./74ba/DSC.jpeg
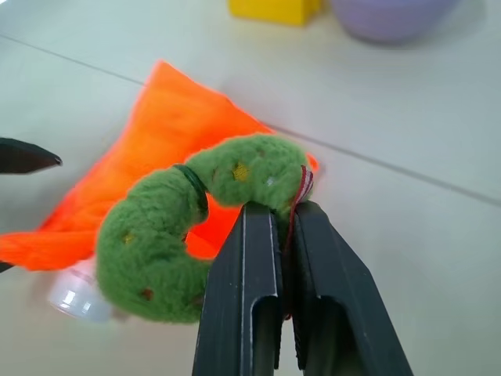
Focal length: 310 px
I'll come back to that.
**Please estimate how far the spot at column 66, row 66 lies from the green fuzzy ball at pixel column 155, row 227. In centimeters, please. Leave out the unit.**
41.5

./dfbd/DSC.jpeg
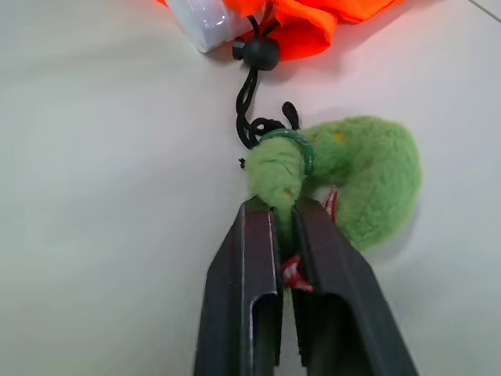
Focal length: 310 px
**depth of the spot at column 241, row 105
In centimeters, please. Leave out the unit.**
13.1

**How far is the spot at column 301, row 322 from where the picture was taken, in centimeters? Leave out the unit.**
6.6

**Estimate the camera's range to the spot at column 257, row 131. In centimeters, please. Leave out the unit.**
11.9

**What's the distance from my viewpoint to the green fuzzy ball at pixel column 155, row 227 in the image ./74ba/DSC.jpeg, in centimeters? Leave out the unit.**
8.8

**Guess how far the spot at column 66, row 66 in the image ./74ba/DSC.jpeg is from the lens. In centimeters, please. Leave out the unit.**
40.1

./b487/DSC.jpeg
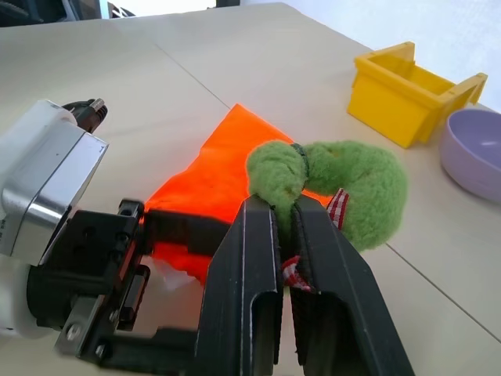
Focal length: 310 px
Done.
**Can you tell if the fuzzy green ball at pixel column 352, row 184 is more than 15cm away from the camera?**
nope

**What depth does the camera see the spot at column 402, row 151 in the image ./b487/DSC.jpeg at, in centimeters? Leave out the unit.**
39.1

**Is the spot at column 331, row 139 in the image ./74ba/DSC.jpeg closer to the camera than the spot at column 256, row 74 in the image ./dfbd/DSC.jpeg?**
nope

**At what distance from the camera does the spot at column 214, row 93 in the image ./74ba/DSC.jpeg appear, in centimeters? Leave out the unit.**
24.3

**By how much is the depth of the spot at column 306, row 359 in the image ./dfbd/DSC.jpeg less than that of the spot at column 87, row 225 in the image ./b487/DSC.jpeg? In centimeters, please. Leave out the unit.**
7.6

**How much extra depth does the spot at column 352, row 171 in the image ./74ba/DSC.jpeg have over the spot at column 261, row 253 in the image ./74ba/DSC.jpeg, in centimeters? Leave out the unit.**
16.4

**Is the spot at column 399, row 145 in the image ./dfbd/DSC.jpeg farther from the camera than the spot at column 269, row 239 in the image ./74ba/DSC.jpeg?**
yep

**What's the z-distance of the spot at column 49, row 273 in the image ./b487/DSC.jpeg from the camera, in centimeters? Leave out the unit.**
12.3

